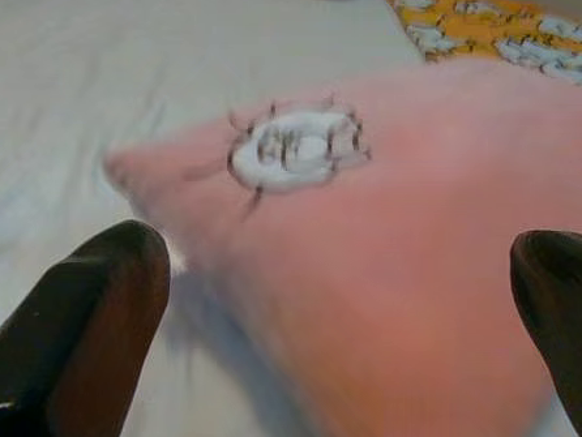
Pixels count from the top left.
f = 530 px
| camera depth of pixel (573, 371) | 8.4 cm. |
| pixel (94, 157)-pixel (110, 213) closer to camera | Pixel (110, 213). |
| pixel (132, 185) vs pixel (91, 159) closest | Pixel (132, 185). |
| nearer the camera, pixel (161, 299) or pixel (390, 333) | Pixel (161, 299). |
